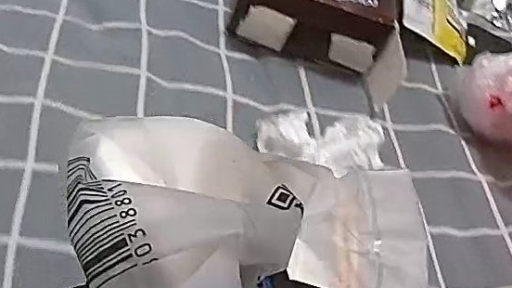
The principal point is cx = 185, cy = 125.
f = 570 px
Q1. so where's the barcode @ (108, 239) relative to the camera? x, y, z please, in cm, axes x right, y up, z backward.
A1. (-1.3, -2.2, -10.0)

